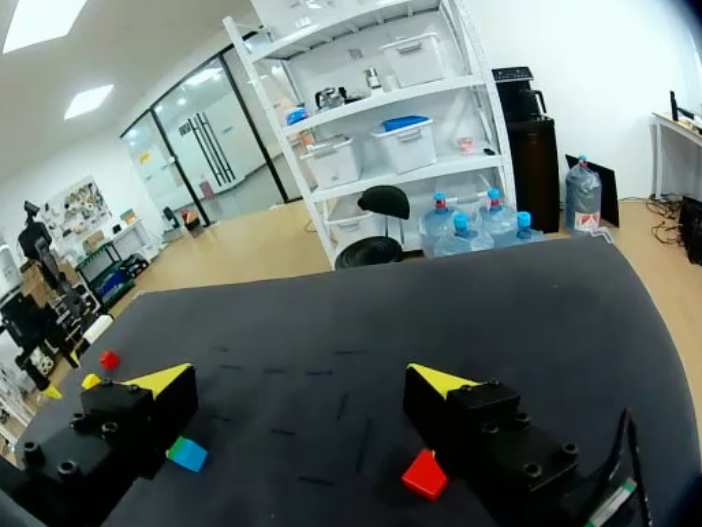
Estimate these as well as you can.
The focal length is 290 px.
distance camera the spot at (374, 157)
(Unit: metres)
~1.767 metres
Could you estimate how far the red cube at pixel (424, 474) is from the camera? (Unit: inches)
~6.6 inches
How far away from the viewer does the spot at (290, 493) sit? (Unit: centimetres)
~19.8 centimetres
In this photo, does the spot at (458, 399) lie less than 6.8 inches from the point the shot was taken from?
yes
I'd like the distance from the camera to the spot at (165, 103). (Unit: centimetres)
~299.5 centimetres
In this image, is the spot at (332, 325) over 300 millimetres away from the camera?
yes
